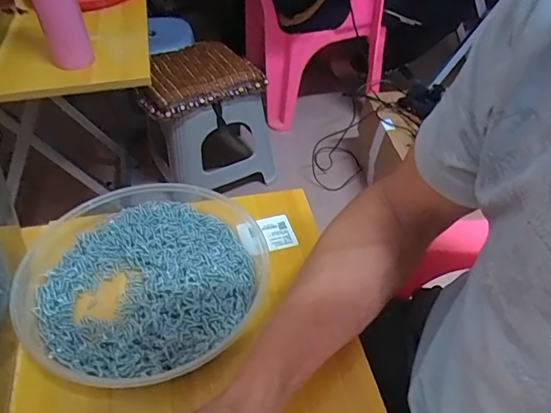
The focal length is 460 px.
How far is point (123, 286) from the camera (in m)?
0.41
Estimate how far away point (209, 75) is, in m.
1.12
